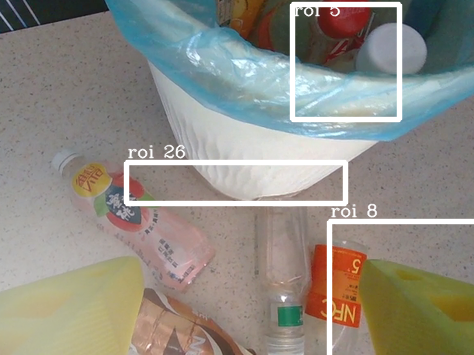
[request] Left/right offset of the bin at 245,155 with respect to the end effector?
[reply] 0.4 cm left
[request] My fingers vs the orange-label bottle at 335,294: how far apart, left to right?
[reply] 8.9 cm right
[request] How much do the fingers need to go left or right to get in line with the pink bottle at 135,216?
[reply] 11.8 cm left
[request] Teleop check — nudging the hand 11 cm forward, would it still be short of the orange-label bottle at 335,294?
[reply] yes
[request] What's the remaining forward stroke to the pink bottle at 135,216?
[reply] 19.5 cm
